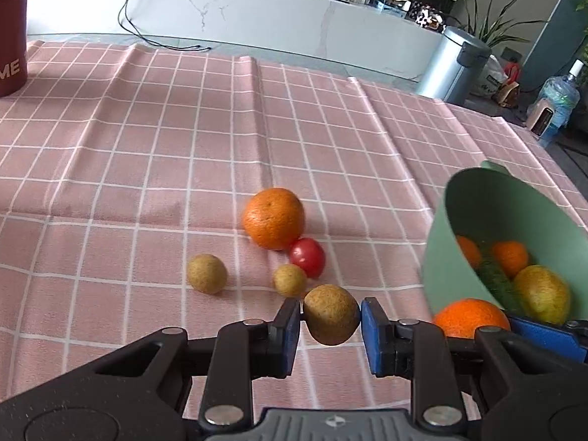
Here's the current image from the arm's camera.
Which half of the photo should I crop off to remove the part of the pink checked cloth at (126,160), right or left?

Left

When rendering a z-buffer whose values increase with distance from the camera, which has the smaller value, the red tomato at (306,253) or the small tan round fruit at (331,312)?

The small tan round fruit

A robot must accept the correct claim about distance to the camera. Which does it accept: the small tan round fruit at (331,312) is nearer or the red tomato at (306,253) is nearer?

The small tan round fruit is nearer

